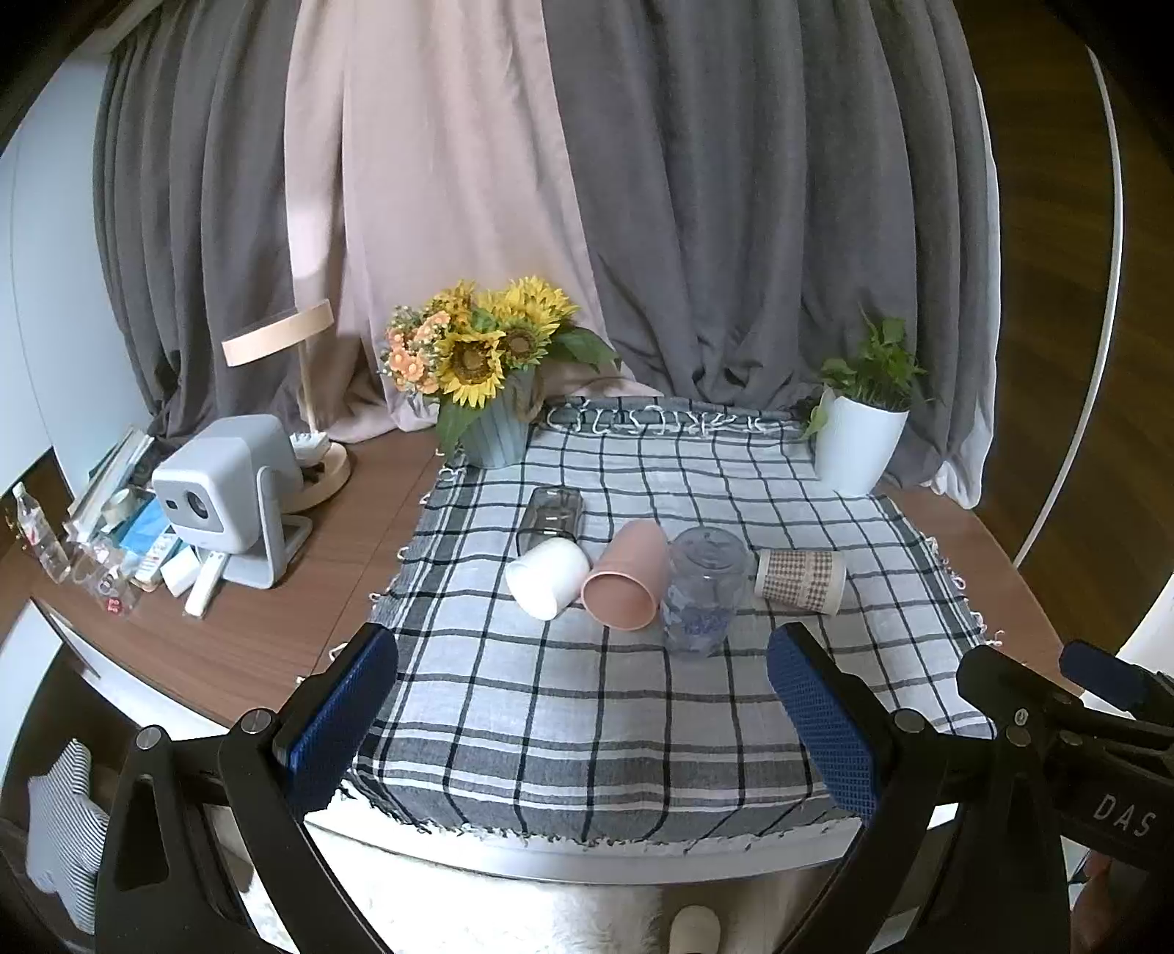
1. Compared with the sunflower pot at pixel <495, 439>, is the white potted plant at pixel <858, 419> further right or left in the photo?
Right
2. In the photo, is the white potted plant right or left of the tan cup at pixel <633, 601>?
Right
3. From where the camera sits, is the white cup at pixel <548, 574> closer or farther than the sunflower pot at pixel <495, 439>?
Closer
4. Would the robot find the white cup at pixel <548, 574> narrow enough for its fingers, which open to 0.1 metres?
Yes
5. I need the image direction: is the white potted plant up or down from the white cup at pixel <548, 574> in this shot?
Up
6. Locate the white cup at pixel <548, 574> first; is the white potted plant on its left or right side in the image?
Right
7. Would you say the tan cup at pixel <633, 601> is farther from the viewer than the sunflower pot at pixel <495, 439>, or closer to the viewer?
Closer
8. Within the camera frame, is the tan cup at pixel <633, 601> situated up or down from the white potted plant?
Down
